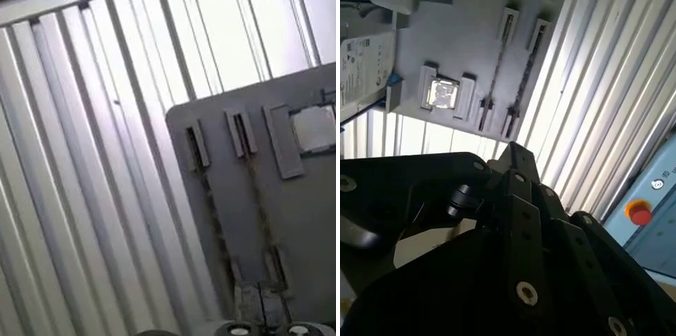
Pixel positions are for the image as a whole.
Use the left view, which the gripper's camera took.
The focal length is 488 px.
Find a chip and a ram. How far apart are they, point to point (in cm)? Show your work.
Chip: at (316, 127), depth ≈ 36.3 cm
Ram: at (260, 202), depth ≈ 37.1 cm
Gap in the image plane ≈ 7.0 cm
Depth gap = 37.1 - 36.3 = 0.8 cm
Distance = sqrt(gap in the image plane^2 + depth gap^2) = sqrt(7.0^2 + 0.8^2) = 7.0 cm
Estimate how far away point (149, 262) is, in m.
0.384
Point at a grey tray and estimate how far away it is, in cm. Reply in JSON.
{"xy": [321, 223], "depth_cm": 37.5}
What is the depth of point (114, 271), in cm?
38.4
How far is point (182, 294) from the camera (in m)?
0.386
